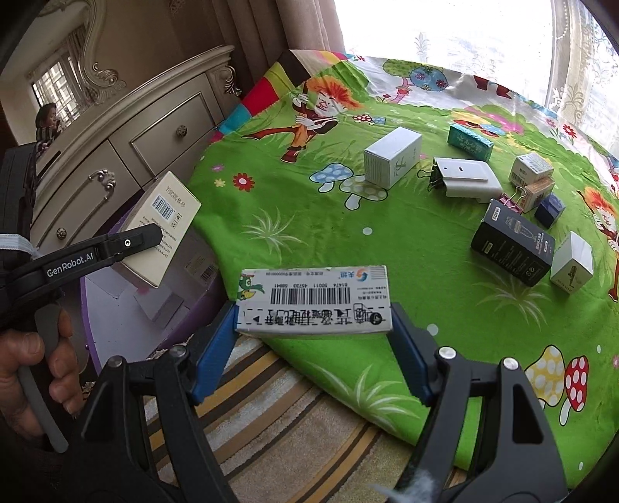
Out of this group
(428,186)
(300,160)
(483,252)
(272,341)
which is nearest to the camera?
(272,341)

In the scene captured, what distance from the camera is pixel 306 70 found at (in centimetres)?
39.6

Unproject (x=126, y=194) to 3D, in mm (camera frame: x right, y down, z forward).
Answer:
(-424, -103, 413)

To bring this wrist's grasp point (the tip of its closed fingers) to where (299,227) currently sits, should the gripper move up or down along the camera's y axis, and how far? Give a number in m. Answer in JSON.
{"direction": "up", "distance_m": 0.050}

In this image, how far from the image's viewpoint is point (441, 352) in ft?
0.231

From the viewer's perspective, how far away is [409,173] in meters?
0.275

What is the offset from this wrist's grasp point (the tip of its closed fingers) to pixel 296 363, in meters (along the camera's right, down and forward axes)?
(-0.013, 0.048, 0.018)

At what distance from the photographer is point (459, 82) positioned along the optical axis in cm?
40.3

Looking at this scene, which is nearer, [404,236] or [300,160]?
[404,236]

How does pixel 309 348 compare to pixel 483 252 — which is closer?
pixel 309 348

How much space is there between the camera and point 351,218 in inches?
9.69

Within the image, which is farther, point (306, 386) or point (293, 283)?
point (306, 386)

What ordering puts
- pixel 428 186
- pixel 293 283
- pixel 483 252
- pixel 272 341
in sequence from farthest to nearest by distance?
pixel 428 186 → pixel 483 252 → pixel 272 341 → pixel 293 283

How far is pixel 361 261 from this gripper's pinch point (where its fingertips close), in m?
0.095

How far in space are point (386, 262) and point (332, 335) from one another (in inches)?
4.95

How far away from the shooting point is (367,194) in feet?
0.862

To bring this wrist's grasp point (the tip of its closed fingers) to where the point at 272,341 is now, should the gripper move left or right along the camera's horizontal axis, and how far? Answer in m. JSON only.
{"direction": "left", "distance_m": 0.031}

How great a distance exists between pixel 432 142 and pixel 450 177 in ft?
0.412

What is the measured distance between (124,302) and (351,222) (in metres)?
0.476

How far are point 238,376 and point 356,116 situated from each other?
44.0cm

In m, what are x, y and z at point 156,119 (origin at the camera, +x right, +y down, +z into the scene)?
(-0.340, -0.262, 0.386)

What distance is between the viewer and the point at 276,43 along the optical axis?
409 mm

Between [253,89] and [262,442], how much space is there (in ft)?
1.587

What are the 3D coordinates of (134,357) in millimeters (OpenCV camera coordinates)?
(-303, 199, 283)

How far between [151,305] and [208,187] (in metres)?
0.221

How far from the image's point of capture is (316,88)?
413 millimetres

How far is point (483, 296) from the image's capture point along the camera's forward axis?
0.166 metres
